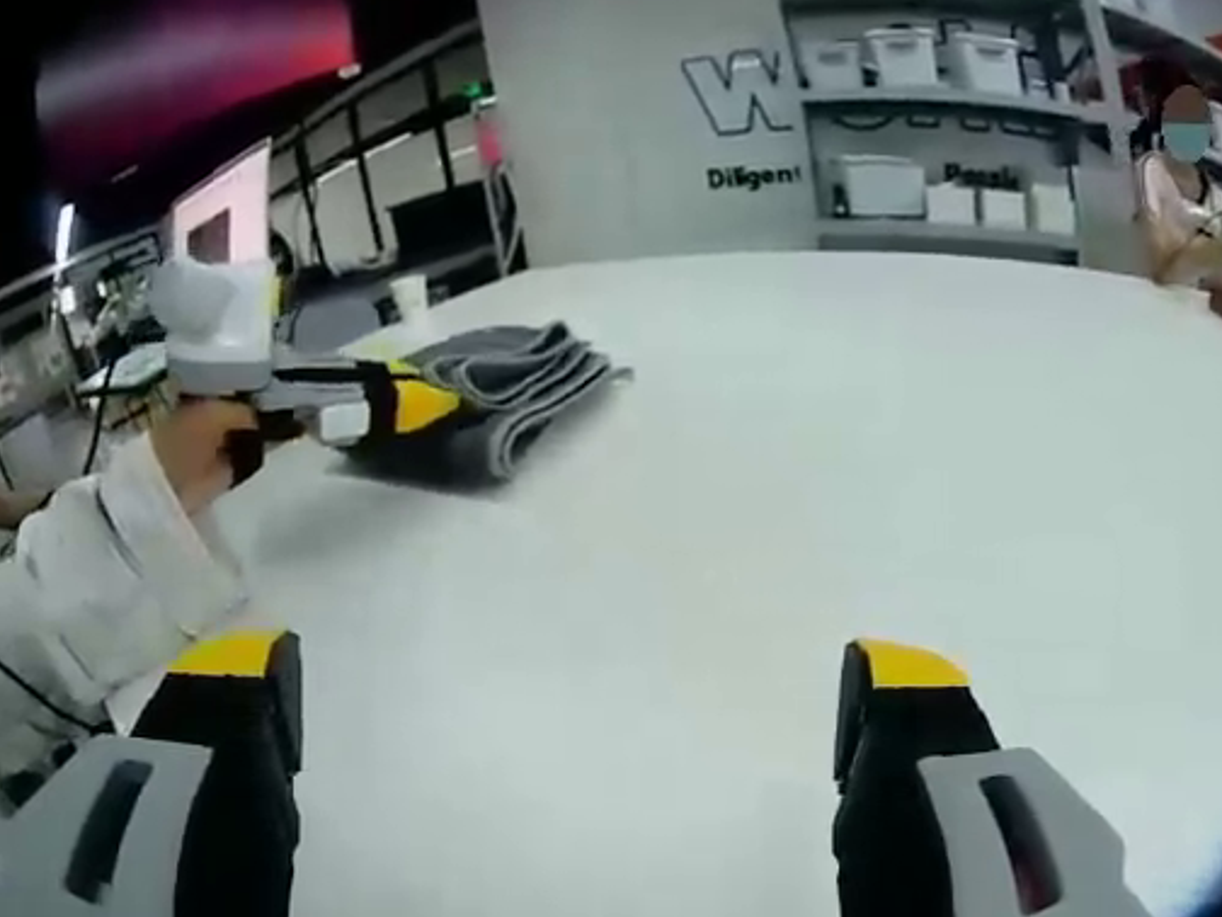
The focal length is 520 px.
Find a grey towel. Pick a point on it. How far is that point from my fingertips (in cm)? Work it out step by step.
Where the fingertips would meet: pixel (598, 621), depth ≈ 12.8 cm
Grey towel: pixel (517, 377), depth ≈ 37.3 cm
Forward = object depth − fingertip depth = 37.3 − 12.8 = 24.5 cm
Right of the fingertips ≈ -3.8 cm
Down from the fingertips ≈ -8.0 cm
Total distance = √(forward² + right² + down²) = √(24.5² + (-3.8)² + (-8.0)²) = 26.1 cm
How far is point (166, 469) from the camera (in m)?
0.221
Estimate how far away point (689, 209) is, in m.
2.583
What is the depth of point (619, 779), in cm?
13.8
